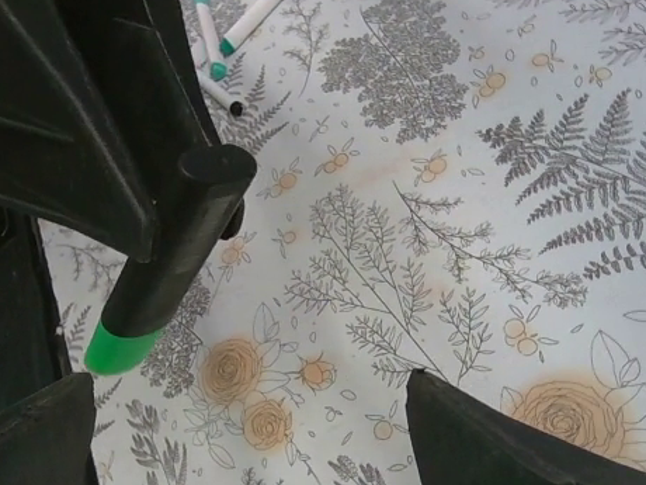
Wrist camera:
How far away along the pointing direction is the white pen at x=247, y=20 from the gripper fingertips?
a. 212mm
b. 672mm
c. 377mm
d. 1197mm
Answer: c
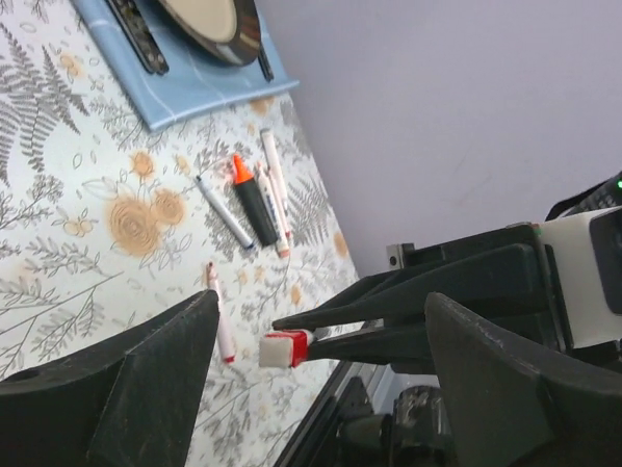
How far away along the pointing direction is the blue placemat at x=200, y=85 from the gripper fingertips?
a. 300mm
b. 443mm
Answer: a
